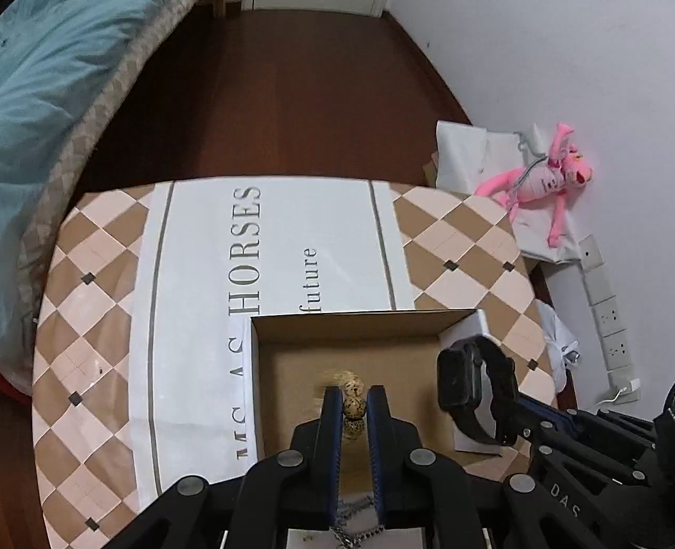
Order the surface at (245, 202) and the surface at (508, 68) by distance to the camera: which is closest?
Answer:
surface at (245, 202)
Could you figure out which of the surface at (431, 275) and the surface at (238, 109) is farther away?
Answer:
surface at (238, 109)
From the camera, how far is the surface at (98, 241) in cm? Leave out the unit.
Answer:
27.9
